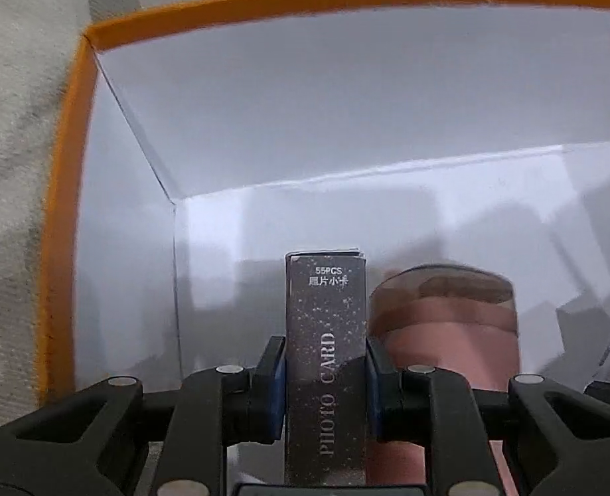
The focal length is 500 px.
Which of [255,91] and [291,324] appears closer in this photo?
[291,324]

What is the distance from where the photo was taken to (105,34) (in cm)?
13.7

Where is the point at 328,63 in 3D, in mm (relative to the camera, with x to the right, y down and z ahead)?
(8, -65, 167)

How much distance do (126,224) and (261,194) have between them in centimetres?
8.4

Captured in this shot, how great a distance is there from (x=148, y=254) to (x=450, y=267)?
112 mm

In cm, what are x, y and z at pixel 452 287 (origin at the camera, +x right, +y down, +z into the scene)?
(4.9, 1.3, 16.0)

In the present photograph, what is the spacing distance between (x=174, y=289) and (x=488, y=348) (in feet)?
0.438

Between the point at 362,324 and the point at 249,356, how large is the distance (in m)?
0.089

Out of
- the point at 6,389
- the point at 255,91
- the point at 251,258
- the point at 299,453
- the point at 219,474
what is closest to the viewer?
the point at 219,474

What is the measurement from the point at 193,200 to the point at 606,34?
20.0 cm

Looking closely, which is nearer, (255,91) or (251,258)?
(255,91)

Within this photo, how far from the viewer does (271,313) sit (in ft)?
0.700

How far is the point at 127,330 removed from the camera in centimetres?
14.9

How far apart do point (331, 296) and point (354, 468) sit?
0.047m

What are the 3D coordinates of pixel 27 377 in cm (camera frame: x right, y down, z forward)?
(-9.4, 4.4, 14.5)

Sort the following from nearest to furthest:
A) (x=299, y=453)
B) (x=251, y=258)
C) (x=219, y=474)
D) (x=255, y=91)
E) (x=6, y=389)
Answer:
(x=219, y=474), (x=299, y=453), (x=6, y=389), (x=255, y=91), (x=251, y=258)

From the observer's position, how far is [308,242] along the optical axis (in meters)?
0.226

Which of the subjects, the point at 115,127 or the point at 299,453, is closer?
the point at 299,453

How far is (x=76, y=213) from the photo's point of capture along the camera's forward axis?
0.124 meters

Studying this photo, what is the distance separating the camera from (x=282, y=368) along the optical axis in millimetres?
122

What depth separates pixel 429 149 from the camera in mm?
230

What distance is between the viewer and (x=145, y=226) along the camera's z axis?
186 millimetres

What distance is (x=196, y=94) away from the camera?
0.556 feet
